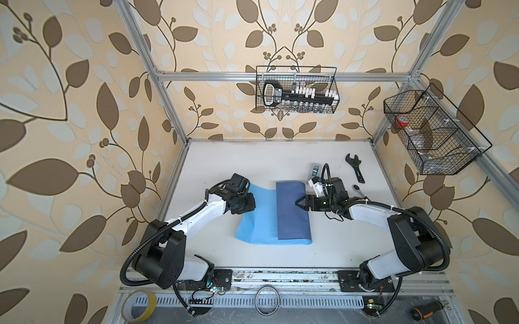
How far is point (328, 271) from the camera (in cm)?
78.2
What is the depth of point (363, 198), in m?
0.97
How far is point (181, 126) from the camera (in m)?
1.19
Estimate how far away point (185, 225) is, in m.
0.47
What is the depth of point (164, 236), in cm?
46.8
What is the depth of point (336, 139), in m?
1.25
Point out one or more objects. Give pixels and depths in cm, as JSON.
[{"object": "black adjustable wrench", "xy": [355, 162], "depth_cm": 111.0}, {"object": "aluminium base rail", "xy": [253, 286], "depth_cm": 74.4}, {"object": "red handled ratchet wrench", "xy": [355, 187], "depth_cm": 100.2}]
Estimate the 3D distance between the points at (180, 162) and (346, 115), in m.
1.00
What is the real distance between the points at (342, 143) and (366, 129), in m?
0.17
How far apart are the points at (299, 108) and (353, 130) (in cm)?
48.8
